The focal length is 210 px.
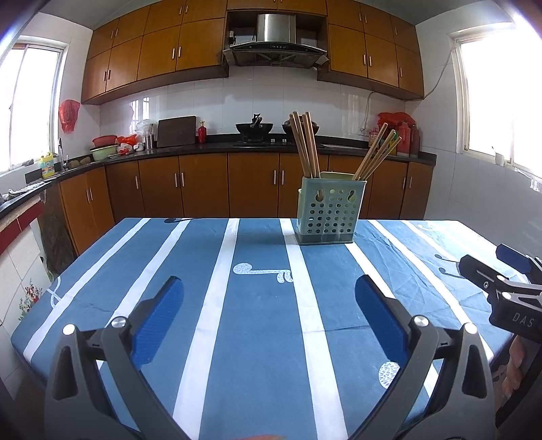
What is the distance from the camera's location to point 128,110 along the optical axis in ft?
5.65

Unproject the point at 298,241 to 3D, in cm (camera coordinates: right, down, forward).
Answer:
(6.1, 4.4, 44.9)

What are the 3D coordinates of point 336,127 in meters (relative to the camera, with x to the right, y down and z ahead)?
(0.700, -0.988, 1.971)

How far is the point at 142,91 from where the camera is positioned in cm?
164.5

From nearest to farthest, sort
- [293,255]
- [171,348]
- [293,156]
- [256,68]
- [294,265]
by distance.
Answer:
[171,348], [294,265], [293,255], [293,156], [256,68]

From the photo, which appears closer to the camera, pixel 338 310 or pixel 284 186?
pixel 338 310

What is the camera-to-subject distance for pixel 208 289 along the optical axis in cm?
30.3

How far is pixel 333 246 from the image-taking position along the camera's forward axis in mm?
440

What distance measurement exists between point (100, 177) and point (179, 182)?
80.1 cm

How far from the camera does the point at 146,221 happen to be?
525 millimetres

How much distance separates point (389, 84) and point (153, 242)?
2.23m

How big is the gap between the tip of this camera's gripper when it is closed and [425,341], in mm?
99

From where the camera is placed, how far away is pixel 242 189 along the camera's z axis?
62.57 inches

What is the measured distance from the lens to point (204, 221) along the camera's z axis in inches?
21.18

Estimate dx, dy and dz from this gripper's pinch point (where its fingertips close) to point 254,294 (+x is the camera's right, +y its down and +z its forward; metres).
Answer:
(-0.023, 0.076, 0.167)

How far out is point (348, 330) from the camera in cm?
23.1

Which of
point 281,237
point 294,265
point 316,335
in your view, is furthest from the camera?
point 281,237

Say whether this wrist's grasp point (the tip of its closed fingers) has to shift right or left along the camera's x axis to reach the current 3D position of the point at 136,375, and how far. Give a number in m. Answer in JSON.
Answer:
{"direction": "left", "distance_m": 0.041}

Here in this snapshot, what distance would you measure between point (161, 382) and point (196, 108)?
2224 millimetres

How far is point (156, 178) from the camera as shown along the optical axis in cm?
149.2

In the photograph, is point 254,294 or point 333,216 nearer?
point 254,294

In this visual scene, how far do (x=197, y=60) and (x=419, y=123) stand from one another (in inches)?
91.29

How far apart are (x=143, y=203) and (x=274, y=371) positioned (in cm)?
180.0

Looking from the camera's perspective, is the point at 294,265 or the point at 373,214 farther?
the point at 373,214

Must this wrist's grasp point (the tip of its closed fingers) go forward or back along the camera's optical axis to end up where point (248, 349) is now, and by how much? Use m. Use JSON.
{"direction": "forward", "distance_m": 0.078}

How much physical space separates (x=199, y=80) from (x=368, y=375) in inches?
93.61

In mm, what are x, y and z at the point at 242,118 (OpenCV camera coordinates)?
(-280, -1024, 1893)
